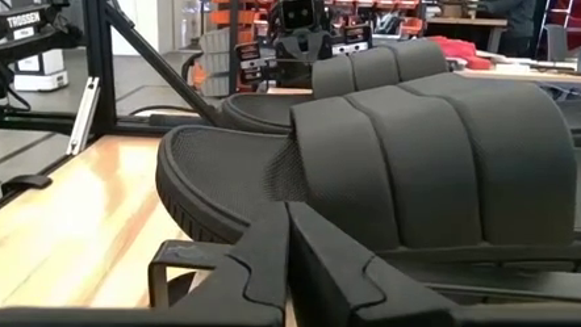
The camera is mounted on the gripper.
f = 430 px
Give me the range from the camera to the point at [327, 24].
Somewhere near 56.7 cm.
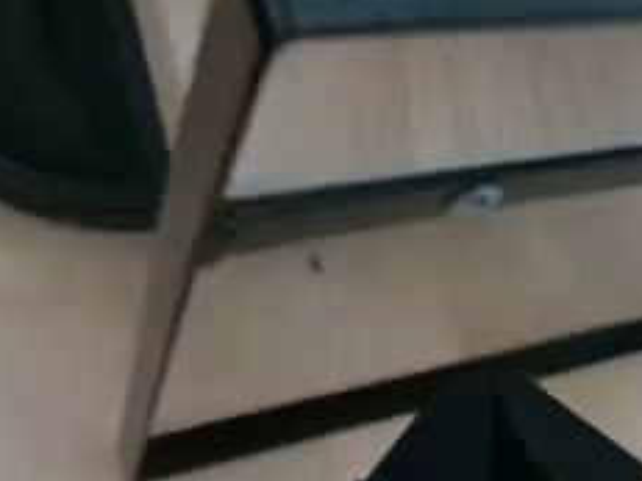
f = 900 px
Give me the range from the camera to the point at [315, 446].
Somewhere near 24.2 cm.
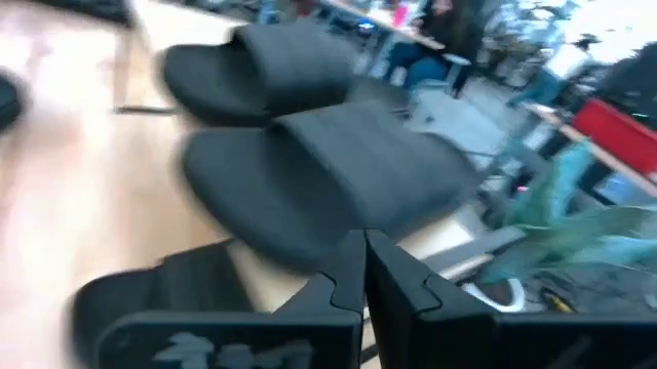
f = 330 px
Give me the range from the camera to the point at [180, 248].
Somewhere near 32.4 cm.
